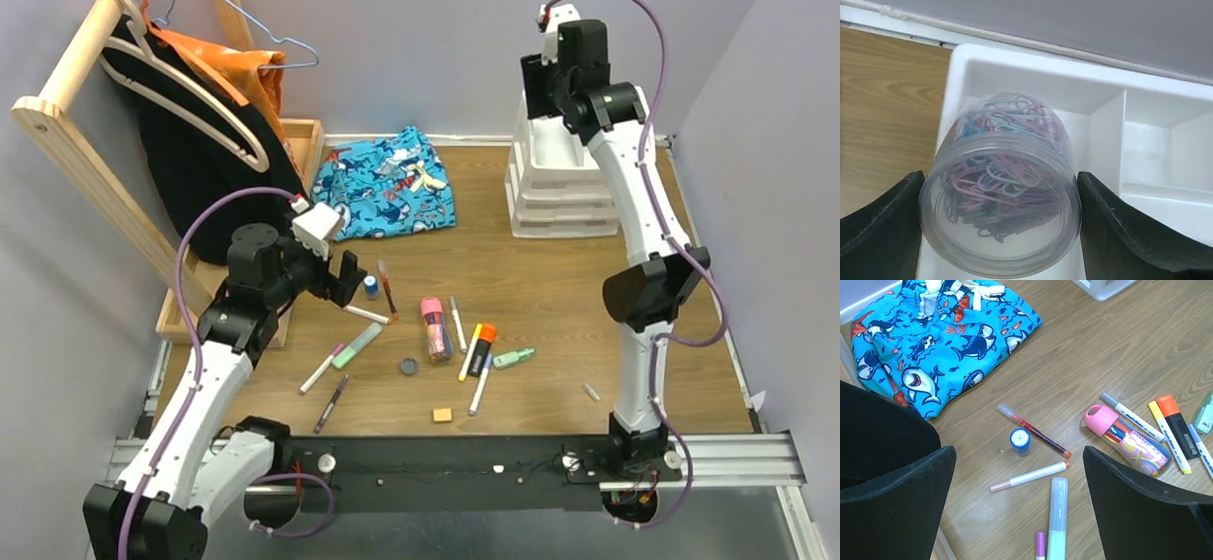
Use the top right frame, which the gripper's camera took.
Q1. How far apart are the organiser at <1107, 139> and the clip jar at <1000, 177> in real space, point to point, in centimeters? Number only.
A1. 11.3

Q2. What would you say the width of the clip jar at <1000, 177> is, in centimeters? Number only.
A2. 5.5

